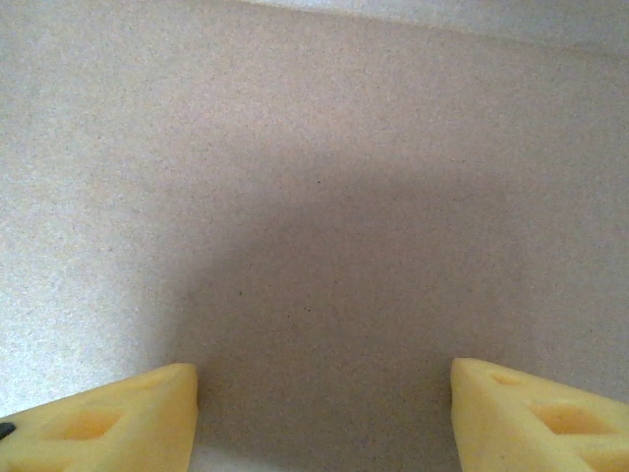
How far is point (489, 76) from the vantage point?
98mm

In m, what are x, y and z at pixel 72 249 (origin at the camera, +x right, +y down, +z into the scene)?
(-0.063, 0.002, 0.101)

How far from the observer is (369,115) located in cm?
9.9

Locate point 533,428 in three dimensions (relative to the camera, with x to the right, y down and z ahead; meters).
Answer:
(0.035, 0.030, 0.061)

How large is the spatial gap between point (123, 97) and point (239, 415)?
0.287 feet

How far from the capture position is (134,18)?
0.339ft

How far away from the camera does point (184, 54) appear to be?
4.02 inches

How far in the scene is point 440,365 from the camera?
9.5 centimetres

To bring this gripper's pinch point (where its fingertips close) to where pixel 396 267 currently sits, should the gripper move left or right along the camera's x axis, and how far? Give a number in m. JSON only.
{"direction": "right", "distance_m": 0.018}

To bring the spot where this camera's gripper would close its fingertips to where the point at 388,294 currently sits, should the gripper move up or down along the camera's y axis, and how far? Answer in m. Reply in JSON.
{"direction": "up", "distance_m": 0.021}

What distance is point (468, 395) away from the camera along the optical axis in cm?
8.2

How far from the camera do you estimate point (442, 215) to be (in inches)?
3.82

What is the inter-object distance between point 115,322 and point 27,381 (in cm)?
2.8

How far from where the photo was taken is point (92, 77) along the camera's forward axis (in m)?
0.103

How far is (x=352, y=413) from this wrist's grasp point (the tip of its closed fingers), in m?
0.011

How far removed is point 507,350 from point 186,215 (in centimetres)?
8.7

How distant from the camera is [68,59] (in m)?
0.104

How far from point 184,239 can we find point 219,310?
2.0 cm

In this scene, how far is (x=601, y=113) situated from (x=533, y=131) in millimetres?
18

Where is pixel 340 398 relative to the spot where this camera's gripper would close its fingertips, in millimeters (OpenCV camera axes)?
(4, 5, 3)

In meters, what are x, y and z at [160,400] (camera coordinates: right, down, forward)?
(-0.029, 0.031, 0.074)

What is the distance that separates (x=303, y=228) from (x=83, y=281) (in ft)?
0.193
